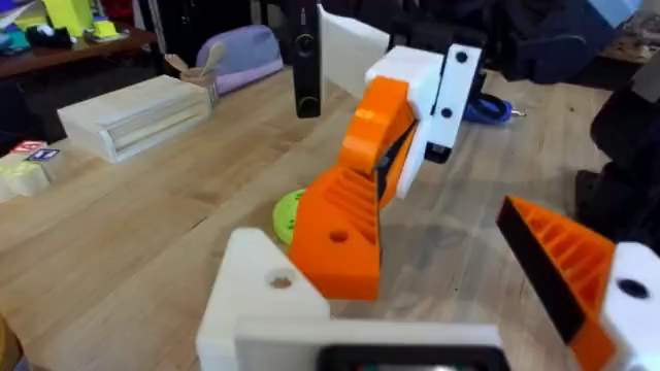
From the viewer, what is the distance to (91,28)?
151.5 cm

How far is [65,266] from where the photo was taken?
383 millimetres

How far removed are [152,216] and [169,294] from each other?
0.126 metres

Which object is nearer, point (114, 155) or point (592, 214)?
point (592, 214)

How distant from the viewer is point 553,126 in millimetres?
658

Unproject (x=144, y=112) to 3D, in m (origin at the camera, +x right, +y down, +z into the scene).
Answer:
(-0.276, -0.116, 0.570)

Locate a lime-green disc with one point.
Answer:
(286, 214)

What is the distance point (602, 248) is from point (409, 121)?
135 millimetres

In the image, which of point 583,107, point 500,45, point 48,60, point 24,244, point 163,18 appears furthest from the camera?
point 163,18

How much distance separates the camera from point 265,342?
0.089 metres

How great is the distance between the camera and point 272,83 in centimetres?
79.2

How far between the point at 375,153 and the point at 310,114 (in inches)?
9.26

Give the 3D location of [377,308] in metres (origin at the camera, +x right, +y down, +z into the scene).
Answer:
(0.047, 0.110, 0.347)

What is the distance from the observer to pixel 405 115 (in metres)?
0.224

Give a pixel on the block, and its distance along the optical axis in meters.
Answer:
[278, 278], 0.114 meters

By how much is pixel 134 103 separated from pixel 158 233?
263 mm

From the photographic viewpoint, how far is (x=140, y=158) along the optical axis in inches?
21.63

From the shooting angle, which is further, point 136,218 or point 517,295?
point 136,218

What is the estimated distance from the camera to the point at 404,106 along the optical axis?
0.213m
